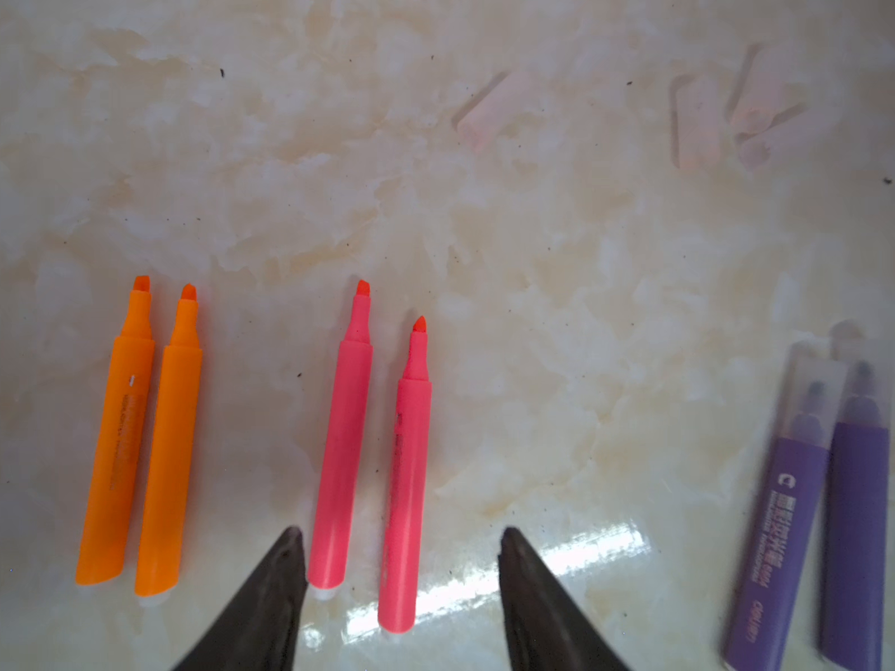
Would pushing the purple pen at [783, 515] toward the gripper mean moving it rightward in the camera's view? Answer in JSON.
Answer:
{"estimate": "no"}
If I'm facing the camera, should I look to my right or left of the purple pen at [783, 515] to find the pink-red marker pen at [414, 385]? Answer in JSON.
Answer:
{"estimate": "right"}
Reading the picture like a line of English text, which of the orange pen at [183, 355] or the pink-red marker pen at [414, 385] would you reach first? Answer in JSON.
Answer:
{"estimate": "the orange pen"}
